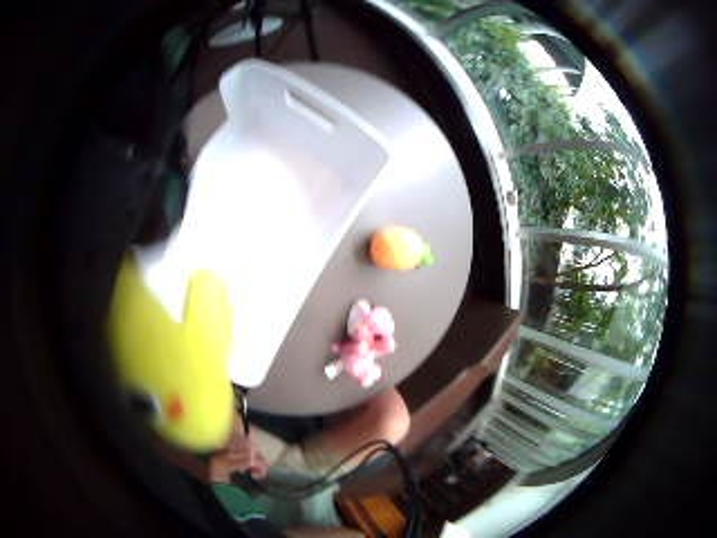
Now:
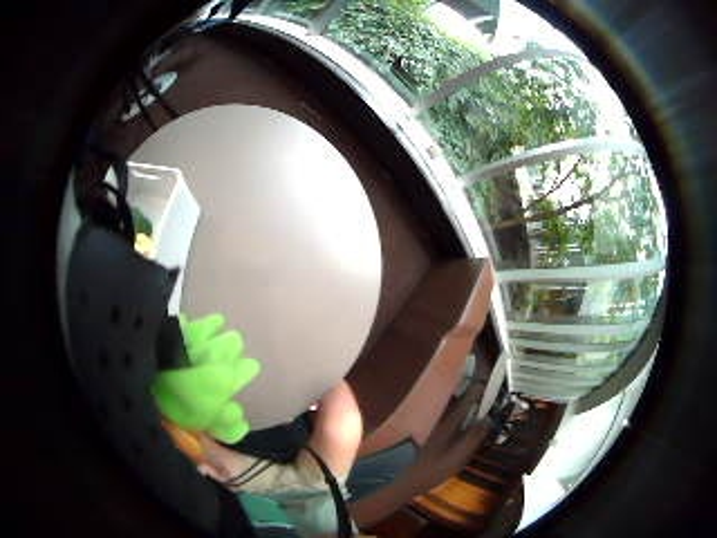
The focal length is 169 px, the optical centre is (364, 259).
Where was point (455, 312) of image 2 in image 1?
[482, 352]
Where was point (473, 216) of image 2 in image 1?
[521, 267]
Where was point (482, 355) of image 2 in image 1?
[472, 395]
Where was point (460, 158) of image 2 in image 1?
[530, 210]
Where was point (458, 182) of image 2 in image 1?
[519, 233]
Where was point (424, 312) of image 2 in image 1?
[453, 342]
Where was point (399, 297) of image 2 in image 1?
hidden
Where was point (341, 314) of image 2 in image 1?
[421, 333]
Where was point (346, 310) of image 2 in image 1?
[426, 330]
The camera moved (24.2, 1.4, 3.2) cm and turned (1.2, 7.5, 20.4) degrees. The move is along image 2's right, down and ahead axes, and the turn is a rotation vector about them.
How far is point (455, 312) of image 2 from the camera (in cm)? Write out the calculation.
Same point in image 1: (482, 352)
Lens distortion: too large to triangulate
Depth by eye: about 85.3 cm
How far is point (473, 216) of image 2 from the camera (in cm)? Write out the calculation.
Same point in image 1: (521, 267)
Lens distortion: too large to triangulate
Depth by eye: about 138.2 cm
